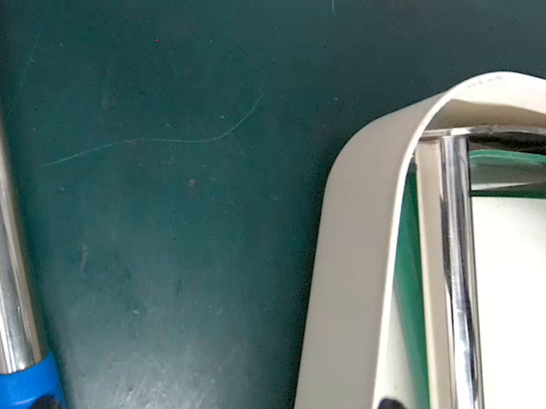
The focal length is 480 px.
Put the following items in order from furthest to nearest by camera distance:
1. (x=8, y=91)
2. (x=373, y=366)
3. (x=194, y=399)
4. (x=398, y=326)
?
1. (x=398, y=326)
2. (x=194, y=399)
3. (x=8, y=91)
4. (x=373, y=366)

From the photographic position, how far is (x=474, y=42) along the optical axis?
0.274 meters

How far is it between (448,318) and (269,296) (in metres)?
0.078

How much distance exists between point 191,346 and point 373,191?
10.7 cm

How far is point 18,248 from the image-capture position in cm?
18.0

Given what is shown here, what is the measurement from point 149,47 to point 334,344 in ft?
0.481

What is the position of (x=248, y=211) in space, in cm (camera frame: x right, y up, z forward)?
(-1.3, -0.2, 23.1)

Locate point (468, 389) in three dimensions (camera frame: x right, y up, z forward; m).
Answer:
(0.078, -0.070, 0.214)

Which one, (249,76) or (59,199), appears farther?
(249,76)

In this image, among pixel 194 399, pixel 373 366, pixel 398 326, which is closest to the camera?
pixel 373 366

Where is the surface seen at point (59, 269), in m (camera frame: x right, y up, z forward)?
(-0.094, -0.026, 0.203)

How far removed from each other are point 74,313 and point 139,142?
77mm

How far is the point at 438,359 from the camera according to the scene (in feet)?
0.706

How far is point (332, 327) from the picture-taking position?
0.666 ft

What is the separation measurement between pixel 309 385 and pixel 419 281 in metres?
0.065

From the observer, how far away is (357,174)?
20.3cm

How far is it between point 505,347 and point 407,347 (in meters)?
0.064

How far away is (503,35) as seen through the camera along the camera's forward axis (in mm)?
281

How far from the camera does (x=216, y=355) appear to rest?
22.8cm

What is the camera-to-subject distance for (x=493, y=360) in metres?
0.276

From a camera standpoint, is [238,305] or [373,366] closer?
[373,366]

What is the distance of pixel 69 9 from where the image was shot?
0.659ft
